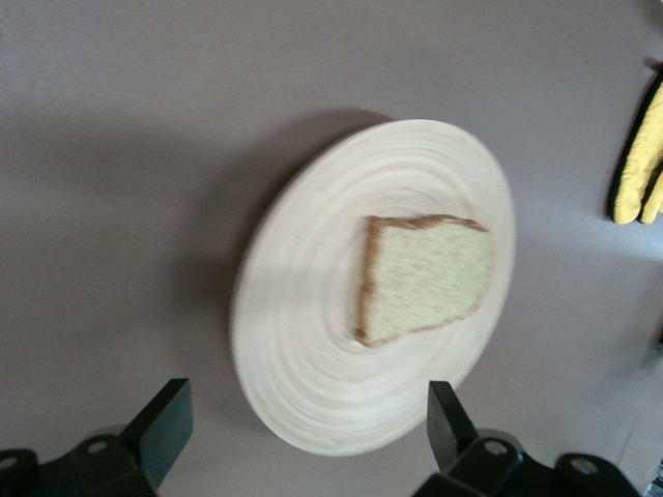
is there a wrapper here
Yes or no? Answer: no
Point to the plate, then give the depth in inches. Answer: x=312, y=311, 13.0 inches
